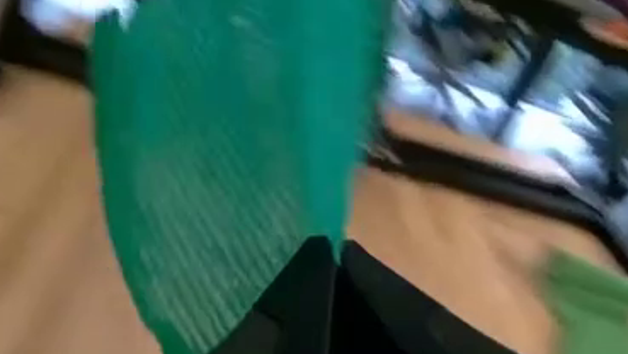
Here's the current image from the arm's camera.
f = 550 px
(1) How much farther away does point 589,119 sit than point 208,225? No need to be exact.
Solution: roughly 301 centimeters
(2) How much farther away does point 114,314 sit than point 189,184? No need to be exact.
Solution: roughly 22 centimeters
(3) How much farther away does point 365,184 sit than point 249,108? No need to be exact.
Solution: roughly 47 centimeters
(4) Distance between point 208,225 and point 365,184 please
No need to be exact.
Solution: roughly 48 centimeters
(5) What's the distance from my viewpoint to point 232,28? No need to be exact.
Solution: roughly 13 centimeters
